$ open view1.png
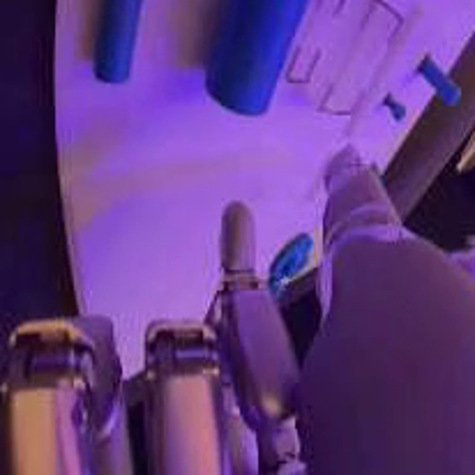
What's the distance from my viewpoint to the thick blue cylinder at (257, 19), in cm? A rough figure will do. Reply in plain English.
It's about 12 cm away.
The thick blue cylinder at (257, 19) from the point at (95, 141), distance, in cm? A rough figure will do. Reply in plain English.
Around 8 cm.
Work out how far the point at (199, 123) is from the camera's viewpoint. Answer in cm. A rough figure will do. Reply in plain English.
Roughly 17 cm from the viewpoint.
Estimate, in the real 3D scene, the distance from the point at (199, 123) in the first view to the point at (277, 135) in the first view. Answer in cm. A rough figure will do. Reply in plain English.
roughly 7 cm
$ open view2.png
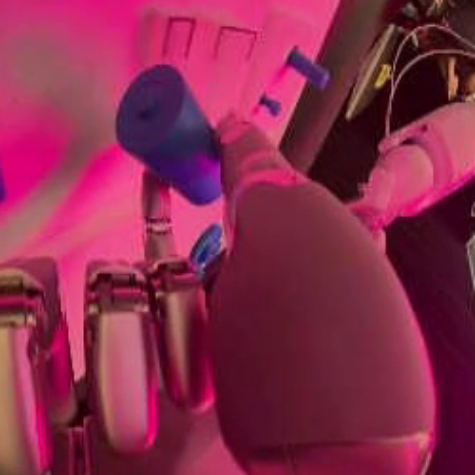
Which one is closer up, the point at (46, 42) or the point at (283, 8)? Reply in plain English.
Should be the point at (46, 42).
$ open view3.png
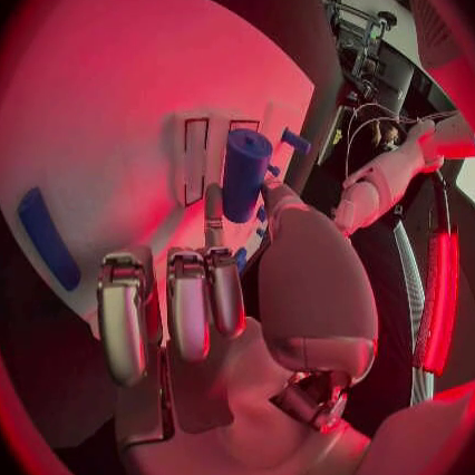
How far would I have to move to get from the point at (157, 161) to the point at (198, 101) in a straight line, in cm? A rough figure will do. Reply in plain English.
They're about 4 cm apart.
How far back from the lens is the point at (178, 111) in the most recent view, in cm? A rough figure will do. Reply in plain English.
It's about 8 cm away.
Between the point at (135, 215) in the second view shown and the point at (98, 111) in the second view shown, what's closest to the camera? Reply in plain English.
That would be the point at (98, 111) in the second view shown.
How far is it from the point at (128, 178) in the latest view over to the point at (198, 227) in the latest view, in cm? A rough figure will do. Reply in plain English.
Approximately 9 cm.
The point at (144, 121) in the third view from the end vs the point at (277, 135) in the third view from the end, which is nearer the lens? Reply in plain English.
The point at (144, 121) in the third view from the end is closer to the camera.
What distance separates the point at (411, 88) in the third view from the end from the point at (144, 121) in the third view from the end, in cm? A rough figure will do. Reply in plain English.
That's roughly 26 cm.
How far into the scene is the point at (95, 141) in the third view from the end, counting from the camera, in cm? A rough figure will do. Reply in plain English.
Looks like 14 cm.
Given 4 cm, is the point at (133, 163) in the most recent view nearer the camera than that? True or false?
False.
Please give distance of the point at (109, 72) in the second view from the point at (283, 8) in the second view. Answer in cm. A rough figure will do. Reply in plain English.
approx 16 cm
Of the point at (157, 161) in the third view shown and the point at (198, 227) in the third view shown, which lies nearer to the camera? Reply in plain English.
Closer: the point at (157, 161) in the third view shown
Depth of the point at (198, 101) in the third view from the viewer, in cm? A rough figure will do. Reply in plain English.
About 9 cm.
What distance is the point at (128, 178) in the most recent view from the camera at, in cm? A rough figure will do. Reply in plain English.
Looks like 8 cm.
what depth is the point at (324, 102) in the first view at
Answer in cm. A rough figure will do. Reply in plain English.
19 cm, roughly.
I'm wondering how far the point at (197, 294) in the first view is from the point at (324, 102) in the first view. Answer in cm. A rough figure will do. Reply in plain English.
Estimated: 17 cm.
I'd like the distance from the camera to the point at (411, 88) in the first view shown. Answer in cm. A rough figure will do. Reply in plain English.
That's 27 cm.
